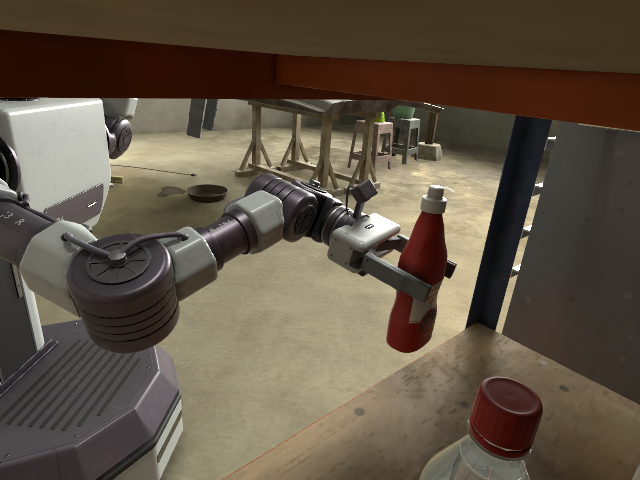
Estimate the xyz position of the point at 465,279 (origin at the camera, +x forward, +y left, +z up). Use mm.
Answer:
(2102, -724, -197)

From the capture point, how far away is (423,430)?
0.52 meters

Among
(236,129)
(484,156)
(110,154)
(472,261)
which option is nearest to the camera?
(110,154)

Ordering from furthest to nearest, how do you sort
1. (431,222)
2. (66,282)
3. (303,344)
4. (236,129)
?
(236,129)
(303,344)
(431,222)
(66,282)

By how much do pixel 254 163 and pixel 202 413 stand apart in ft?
9.07

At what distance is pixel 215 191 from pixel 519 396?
3.06 metres

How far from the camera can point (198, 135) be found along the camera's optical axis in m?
0.72

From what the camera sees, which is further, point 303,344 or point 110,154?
point 303,344

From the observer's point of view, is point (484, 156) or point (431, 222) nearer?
point (431, 222)

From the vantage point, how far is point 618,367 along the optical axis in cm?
75.5

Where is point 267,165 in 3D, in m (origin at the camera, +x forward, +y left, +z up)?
(4.114, 0.511, 0.726)

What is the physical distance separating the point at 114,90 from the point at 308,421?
3.683ft

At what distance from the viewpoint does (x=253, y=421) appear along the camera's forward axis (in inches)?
46.62

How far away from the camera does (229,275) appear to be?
197.2cm

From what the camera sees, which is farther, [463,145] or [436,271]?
[463,145]

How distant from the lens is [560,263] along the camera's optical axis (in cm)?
79.4

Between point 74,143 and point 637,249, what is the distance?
0.98 metres

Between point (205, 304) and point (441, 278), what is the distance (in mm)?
1347

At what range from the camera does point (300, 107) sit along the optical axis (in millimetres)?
2786

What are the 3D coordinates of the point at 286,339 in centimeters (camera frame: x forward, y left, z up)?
(154.6, 12.3, -36.4)

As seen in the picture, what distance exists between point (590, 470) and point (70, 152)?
0.90 metres

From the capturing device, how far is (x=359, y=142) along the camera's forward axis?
576.7 centimetres

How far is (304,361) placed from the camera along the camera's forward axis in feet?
4.72
